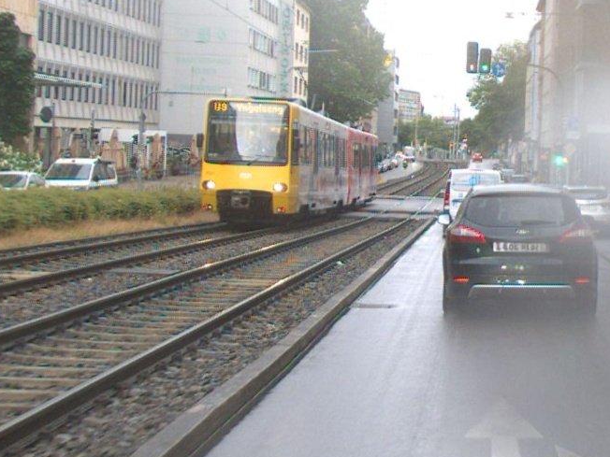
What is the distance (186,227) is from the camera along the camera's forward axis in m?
42.0

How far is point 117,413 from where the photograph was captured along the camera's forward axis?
10.4 meters

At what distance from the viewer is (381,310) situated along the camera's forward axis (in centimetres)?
1881

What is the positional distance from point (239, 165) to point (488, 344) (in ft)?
94.5

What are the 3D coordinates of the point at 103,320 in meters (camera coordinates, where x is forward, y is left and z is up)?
(16.53, 2.10, -0.92)

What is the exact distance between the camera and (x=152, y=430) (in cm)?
904

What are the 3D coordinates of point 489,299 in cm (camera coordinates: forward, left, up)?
(1640, -201, -74)

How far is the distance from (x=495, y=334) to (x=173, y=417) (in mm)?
6539

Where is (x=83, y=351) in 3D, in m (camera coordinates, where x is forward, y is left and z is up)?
(14.00, 1.95, -1.05)

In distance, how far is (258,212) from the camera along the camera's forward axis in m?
43.6

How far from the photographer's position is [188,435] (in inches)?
346

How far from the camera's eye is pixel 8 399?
11195 millimetres

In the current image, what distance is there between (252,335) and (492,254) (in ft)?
9.15

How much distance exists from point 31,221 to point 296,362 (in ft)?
57.6

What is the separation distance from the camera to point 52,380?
40.8ft

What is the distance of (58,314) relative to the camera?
17.1 meters
